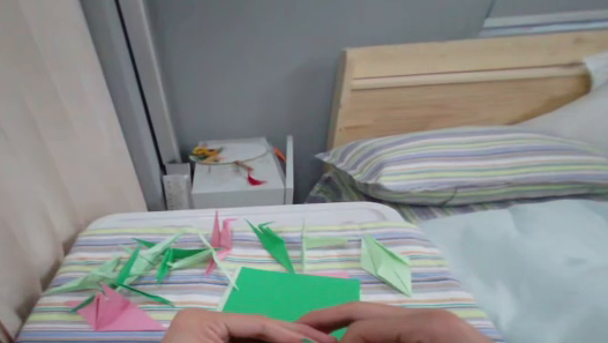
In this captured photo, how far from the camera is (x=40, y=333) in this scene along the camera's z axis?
295mm

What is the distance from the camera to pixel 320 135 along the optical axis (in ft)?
4.896

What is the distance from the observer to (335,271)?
1.467 ft

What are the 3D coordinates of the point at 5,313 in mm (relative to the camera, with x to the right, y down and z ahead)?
(-309, 180, 297)

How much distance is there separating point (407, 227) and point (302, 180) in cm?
117.5

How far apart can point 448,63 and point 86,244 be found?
49.09 inches

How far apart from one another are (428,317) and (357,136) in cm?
123.5

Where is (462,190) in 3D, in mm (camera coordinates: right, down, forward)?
(365, 68, 983)

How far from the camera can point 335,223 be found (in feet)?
1.899

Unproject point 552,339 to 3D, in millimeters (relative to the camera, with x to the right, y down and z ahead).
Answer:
(331, 289, 488)

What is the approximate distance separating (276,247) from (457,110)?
1.129 m

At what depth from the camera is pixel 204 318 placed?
18.1cm

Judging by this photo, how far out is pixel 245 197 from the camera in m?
0.920

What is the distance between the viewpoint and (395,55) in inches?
52.31

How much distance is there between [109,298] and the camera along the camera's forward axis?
322mm

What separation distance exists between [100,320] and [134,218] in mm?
290

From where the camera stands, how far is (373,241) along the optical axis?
1.634ft
